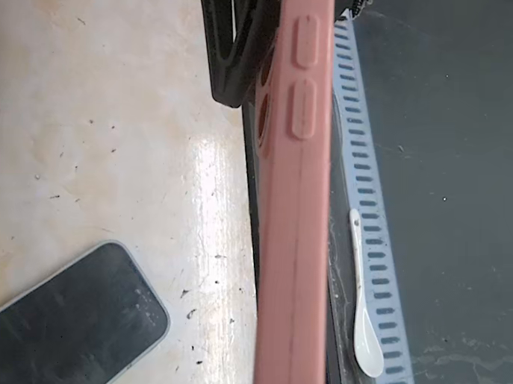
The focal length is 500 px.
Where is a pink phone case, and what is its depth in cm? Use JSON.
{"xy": [296, 80], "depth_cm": 8.5}
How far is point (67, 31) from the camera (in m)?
0.387
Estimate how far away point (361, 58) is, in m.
0.513
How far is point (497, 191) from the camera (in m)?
0.535
